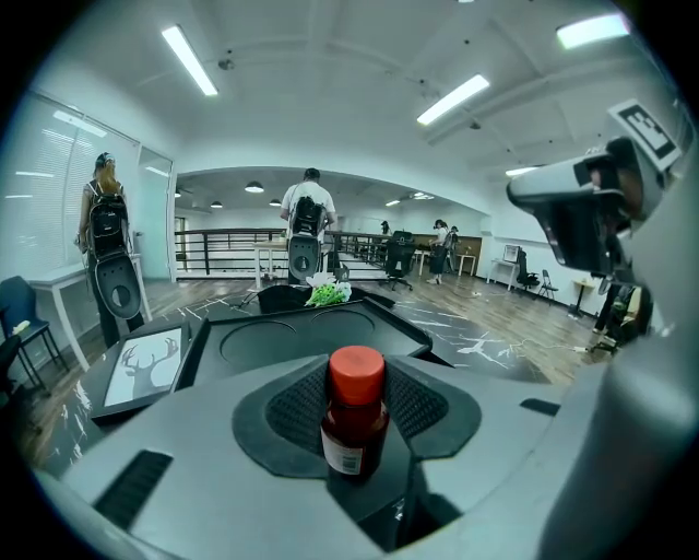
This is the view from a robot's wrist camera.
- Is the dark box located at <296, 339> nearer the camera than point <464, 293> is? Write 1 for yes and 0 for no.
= 1
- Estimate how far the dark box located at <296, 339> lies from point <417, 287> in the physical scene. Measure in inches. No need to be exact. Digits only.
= 134
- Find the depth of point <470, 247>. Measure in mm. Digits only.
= 4818
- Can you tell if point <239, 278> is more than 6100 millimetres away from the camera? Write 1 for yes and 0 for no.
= 0
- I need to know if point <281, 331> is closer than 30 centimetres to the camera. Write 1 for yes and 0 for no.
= 1
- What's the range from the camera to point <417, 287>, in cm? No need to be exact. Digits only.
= 327
